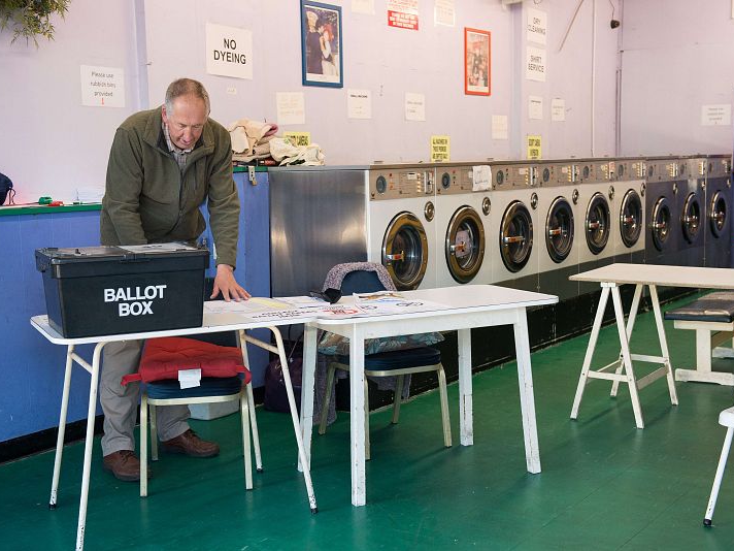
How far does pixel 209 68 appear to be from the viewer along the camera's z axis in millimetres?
5079

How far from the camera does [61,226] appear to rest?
13.6 feet

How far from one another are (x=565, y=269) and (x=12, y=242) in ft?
13.0

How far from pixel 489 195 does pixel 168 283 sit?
3.09m

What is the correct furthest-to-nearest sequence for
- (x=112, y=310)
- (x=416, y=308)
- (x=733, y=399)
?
(x=733, y=399) → (x=416, y=308) → (x=112, y=310)

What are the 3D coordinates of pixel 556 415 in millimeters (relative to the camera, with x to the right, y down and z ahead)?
(959, 708, 4714)

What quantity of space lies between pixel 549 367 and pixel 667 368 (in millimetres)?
1019

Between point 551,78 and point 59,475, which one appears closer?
point 59,475

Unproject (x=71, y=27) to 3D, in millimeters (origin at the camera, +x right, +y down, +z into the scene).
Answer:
(-1415, -1188, 4459)

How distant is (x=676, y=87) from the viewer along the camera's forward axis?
9489 millimetres

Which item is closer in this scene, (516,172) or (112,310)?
(112,310)

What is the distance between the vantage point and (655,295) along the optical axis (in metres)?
4.85

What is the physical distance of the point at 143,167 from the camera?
3.70 metres

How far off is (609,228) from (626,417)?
2815 millimetres

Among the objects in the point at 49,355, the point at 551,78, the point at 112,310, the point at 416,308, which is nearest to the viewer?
the point at 112,310

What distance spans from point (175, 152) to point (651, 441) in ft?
8.10

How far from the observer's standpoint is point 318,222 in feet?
16.0

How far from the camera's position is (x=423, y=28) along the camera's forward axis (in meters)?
6.77

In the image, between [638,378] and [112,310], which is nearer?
[112,310]

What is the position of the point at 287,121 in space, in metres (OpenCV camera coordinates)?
(-0.49, -0.94, 5.66)

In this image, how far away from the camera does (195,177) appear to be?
383cm

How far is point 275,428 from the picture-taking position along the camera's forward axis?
454cm

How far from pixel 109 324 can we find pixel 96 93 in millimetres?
2008
